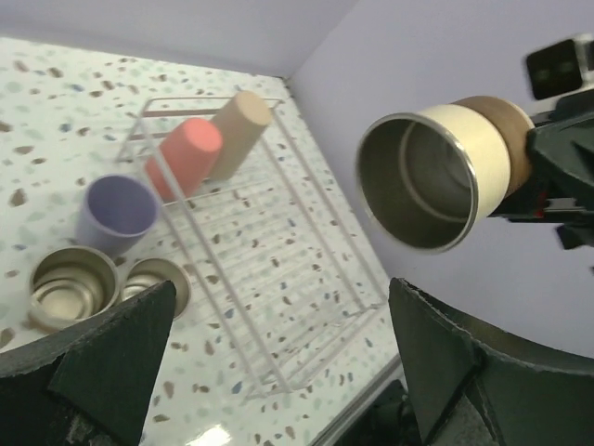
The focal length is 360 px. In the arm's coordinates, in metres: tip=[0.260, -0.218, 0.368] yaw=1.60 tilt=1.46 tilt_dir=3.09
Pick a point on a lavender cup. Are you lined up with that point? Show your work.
Lavender cup: pixel (118, 214)
Going straight down, the gripper lands at: (93, 398)
Error right in the image ≈ -0.038 m, ignoring height (the point only appears right of the landing spot because of the viewpoint)
Error up in the image ≈ 0.198 m
Image right, in the arm's axes = (cos(yaw), sin(yaw)) = (cos(1.60), sin(1.60)) = (-0.029, 1.000)
Image up, in the arm's axes = (-sin(yaw), cos(yaw)) = (-1.000, -0.029)
Move = error right × image right + error up × image up = -0.038 × (-0.029, 1.000) + 0.198 × (-1.000, -0.029) = (-0.197, -0.044) m
Goal = tip + move = (0.260, -0.218) + (-0.197, -0.044) = (0.063, -0.262) m
Distance to move = √((-0.197)² + (-0.044)²) = 0.202 m
Lined up (within 0.02 m)? 0.202 ≥ 0.02, so no
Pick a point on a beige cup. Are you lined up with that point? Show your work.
Beige cup: pixel (244, 118)
Going straight down, the gripper lands at: (93, 398)
Error right in the image ≈ 0.059 m
Error up in the image ≈ 0.327 m
Image right, in the arm's axes = (cos(yaw), sin(yaw)) = (cos(1.60), sin(1.60)) = (-0.029, 1.000)
Image up, in the arm's axes = (-sin(yaw), cos(yaw)) = (-1.000, -0.029)
Move = error right × image right + error up × image up = 0.059 × (-0.029, 1.000) + 0.327 × (-1.000, -0.029) = (-0.329, 0.050) m
Goal = tip + move = (0.260, -0.218) + (-0.329, 0.050) = (-0.069, -0.168) m
Distance to move = √((-0.329)² + 0.050²) = 0.333 m
Lined up (within 0.02 m)? 0.333 ≥ 0.02, so no
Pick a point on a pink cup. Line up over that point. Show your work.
Pink cup: pixel (190, 149)
Going straight down, the gripper lands at: (93, 398)
Error right in the image ≈ 0.006 m
Error up in the image ≈ 0.259 m
Image right, in the arm's axes = (cos(yaw), sin(yaw)) = (cos(1.60), sin(1.60)) = (-0.029, 1.000)
Image up, in the arm's axes = (-sin(yaw), cos(yaw)) = (-1.000, -0.029)
Move = error right × image right + error up × image up = 0.006 × (-0.029, 1.000) + 0.259 × (-1.000, -0.029) = (-0.259, -0.002) m
Goal = tip + move = (0.260, -0.218) + (-0.259, -0.002) = (0.001, -0.220) m
Distance to move = √((-0.259)² + (-0.002)²) = 0.259 m
Lined up already (within 0.02 m)? 0.259 ≥ 0.02, so no
